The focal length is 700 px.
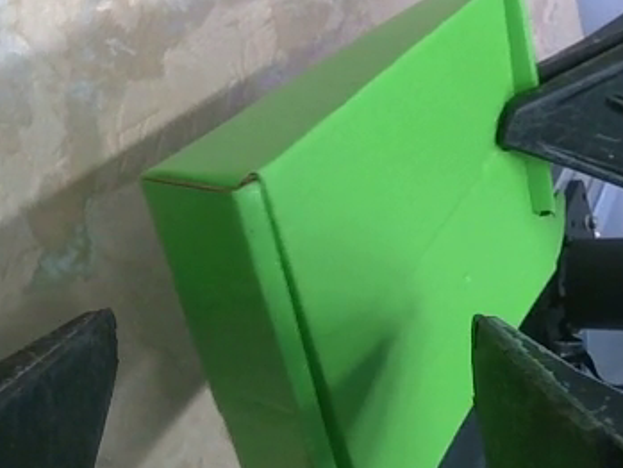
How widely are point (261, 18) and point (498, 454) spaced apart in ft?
0.574

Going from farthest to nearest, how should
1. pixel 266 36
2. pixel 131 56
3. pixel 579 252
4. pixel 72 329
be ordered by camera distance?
pixel 579 252
pixel 266 36
pixel 131 56
pixel 72 329

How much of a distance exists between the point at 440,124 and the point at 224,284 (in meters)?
0.072

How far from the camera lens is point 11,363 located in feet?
0.366

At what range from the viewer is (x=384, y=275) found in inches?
5.99

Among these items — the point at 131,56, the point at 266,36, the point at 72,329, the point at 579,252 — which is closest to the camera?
the point at 72,329

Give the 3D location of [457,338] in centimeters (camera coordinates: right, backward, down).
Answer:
(3.9, -18.4, 2.7)

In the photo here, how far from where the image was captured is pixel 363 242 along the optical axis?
145 mm

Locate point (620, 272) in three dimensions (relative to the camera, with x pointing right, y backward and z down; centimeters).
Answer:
(19.8, -44.1, 2.5)

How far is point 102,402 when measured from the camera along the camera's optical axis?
0.139 meters

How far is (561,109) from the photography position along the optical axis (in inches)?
8.03

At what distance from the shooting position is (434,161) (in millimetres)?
168

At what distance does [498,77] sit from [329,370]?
107mm

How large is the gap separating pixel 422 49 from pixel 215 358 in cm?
8.3

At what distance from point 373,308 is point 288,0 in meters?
0.151

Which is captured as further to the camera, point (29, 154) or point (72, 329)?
point (29, 154)

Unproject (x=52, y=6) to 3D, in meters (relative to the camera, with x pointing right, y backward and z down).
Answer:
(-0.066, -0.176, -0.058)

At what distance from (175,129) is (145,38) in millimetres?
28

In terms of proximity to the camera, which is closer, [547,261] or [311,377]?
[311,377]

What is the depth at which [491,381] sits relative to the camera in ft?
0.417

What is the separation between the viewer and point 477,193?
0.626 ft

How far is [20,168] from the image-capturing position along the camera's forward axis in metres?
0.169
